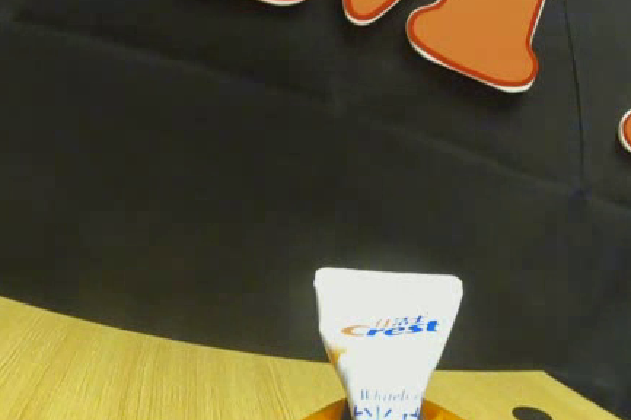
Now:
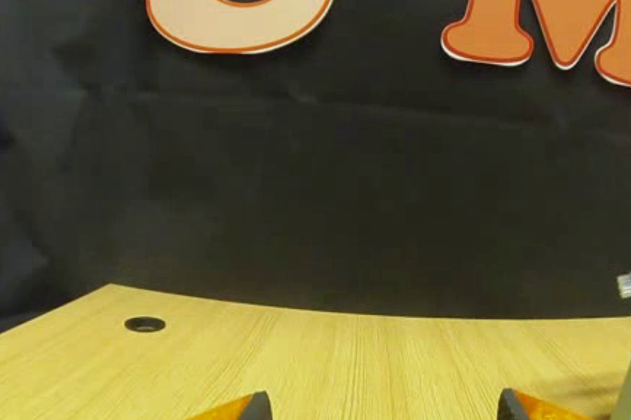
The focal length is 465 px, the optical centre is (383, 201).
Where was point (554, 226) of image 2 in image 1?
[295, 241]
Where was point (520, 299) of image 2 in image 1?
[241, 330]
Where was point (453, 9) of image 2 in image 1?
out of view
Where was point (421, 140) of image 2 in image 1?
[125, 90]
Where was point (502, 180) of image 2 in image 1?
[226, 164]
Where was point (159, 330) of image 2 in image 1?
out of view
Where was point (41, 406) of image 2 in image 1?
out of view
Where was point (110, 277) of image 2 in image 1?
out of view
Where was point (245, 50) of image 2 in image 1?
out of view
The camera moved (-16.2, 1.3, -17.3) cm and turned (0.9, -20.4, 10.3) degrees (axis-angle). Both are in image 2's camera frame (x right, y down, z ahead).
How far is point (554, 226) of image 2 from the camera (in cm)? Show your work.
Same point in image 1: (295, 241)
Lens distortion: too large to triangulate
Estimated depth ≈ 65.9 cm
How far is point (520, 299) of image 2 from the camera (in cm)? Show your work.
Same point in image 1: (241, 330)
Lens distortion: too large to triangulate
Estimated depth ≈ 69.3 cm
